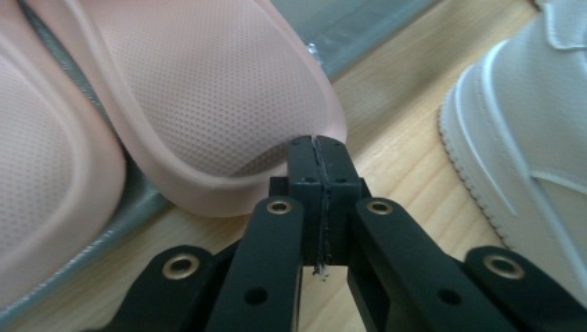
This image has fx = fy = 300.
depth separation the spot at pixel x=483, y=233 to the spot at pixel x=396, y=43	4.7 cm.
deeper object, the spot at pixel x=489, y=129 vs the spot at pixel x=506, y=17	The spot at pixel x=506, y=17.
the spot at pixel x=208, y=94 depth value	12.4 cm.
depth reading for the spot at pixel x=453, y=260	6.2 cm.
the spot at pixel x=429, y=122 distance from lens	17.0 cm.
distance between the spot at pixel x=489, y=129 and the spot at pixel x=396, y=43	8.9 cm.
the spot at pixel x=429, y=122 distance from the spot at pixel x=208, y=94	12.2 cm.
